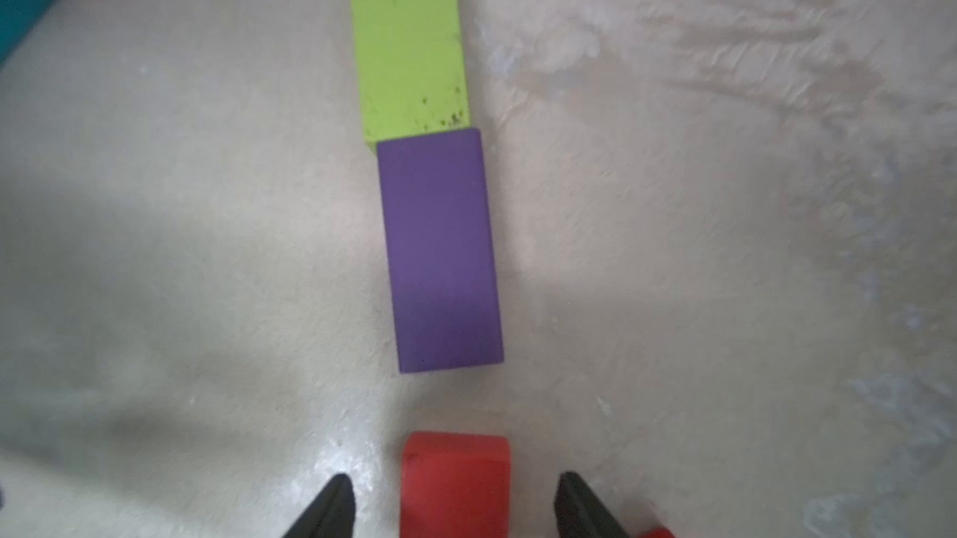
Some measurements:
**how much to nudge the hand left or right for the lime green block located at <408, 56>**
1.4 cm to the left

**How far must the end effector move forward until its tips are level with the lime green block located at <408, 56>?**
5.4 cm

**What 3D move, in the hand's own frame, puts the fingertips on the purple block located at <439, 248>?**
0.5 cm to the left / 5.4 cm up / 3.2 cm forward

**Required end-effector translation to the red block located at <454, 504>?**
0.1 cm to the left / 0.4 cm down / 0.2 cm forward

